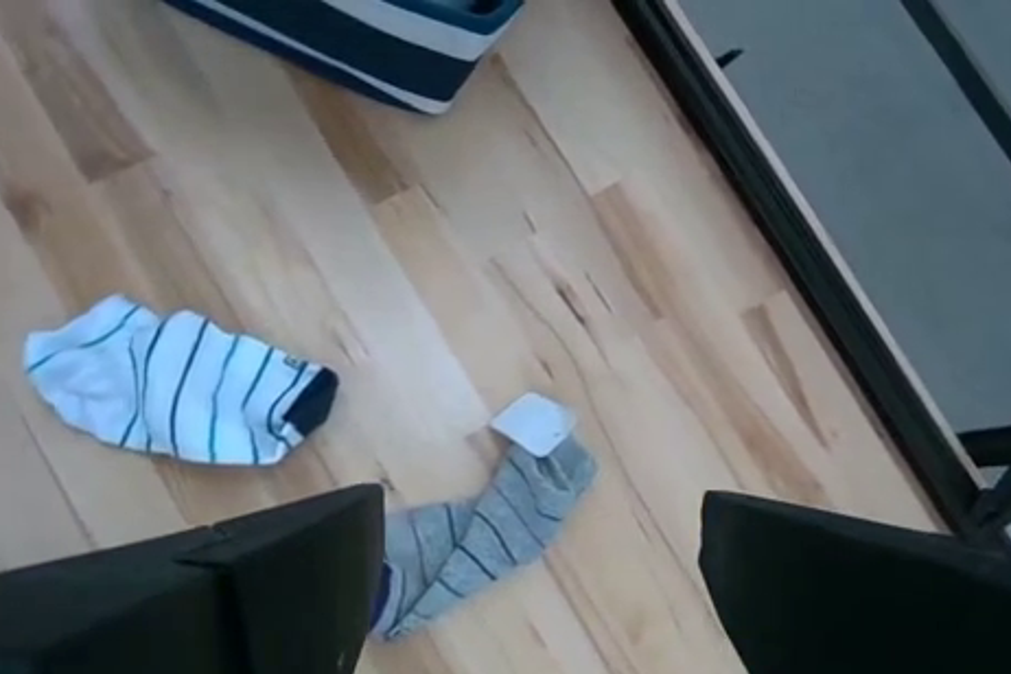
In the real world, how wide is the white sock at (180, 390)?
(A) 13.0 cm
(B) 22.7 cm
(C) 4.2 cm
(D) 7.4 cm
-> D
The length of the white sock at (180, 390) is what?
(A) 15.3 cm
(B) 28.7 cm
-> A
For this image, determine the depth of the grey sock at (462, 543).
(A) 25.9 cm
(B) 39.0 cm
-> B
